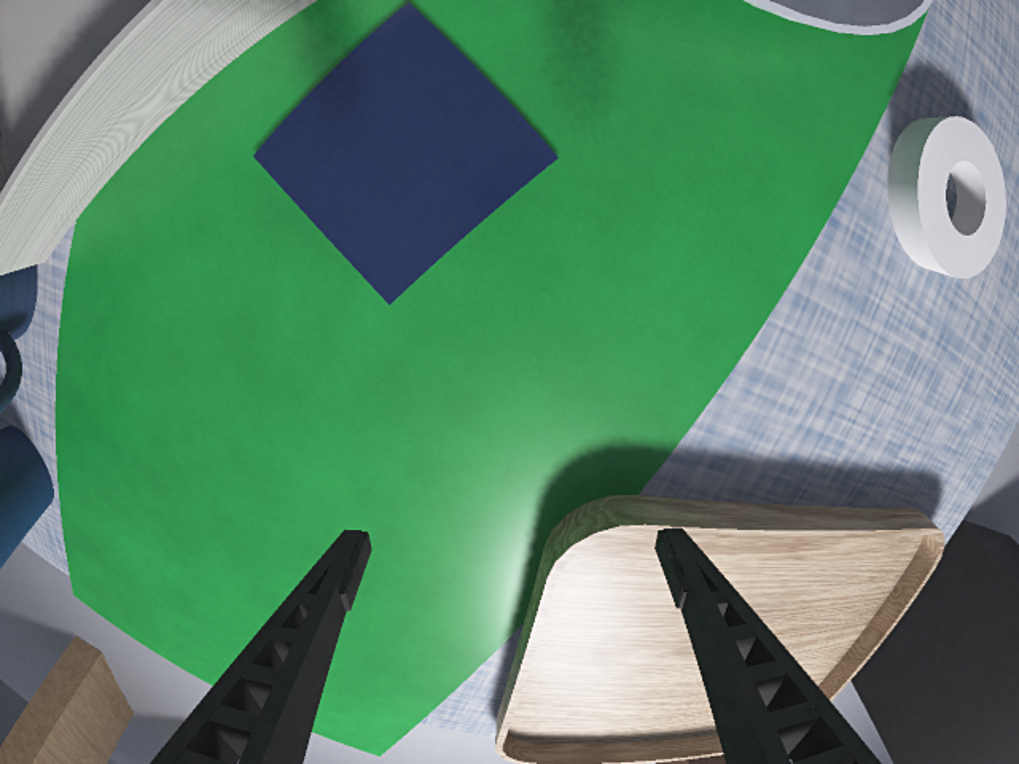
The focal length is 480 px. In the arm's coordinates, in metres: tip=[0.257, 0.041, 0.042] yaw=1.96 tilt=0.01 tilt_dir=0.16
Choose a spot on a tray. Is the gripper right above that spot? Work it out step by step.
Tray: pixel (637, 643)
Spot straight below the gripper: (512, 402)
Offset right in the picture: about 0.068 m
Offset up in the picture: about -0.145 m
Picture right, in the arm's axes = (cos(yaw), sin(yaw)) = (cos(1.96), sin(1.96)) = (-0.379, 0.925)
Picture up, in the arm's axes = (-sin(yaw), cos(yaw)) = (-0.925, -0.379)
Move = offset right * picture right + offset up * picture up = 0.068 * (-0.379, 0.925) + (-0.145) * (-0.925, -0.379) = (0.108, 0.118) m
Goal = tip + move = (0.257, 0.041) + (0.108, 0.118) = (0.365, 0.159) m
Distance to move = sqrt(0.108^2 + 0.118^2) = 0.160 m
Lined up (within 0.02 m)? 0.160 >= 0.02, so no
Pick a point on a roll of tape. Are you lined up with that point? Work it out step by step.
Roll of tape: pixel (924, 196)
Spot straight below the gripper: (512, 402)
Offset right in the picture: about 0.159 m
Offset up in the picture: about 0.093 m
Picture right, in the arm's axes = (cos(yaw), sin(yaw)) = (cos(1.96), sin(1.96)) = (-0.379, 0.925)
Picture up, in the arm's axes = (-sin(yaw), cos(yaw)) = (-0.925, -0.379)
Move = offset right * picture right + offset up * picture up = 0.159 * (-0.379, 0.925) + 0.093 * (-0.925, -0.379) = (-0.146, 0.112) m
Goal = tip + move = (0.257, 0.041) + (-0.146, 0.112) = (0.111, 0.153) m
Distance to move = sqrt((-0.146)^2 + 0.112^2) = 0.184 m
Lined up (within 0.02 m)? 0.184 >= 0.02, so no
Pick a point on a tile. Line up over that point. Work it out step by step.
Tile: pixel (402, 152)
Spot straight below the gripper: (512, 402)
Offset right in the picture: about -0.036 m
Offset up in the picture: about 0.091 m
Picture right, in the arm's axes = (cos(yaw), sin(yaw)) = (cos(1.96), sin(1.96)) = (-0.379, 0.925)
Picture up, in the arm's axes = (-sin(yaw), cos(yaw)) = (-0.925, -0.379)
Move = offset right * picture right + offset up * picture up = -0.036 * (-0.379, 0.925) + 0.091 * (-0.925, -0.379) = (-0.071, -0.068) m
Goal = tip + move = (0.257, 0.041) + (-0.071, -0.068) = (0.186, -0.027) m
Distance to move = sqrt((-0.071)^2 + (-0.068)^2) = 0.098 m
Already lined up (within 0.02 m)? 0.098 >= 0.02, so no
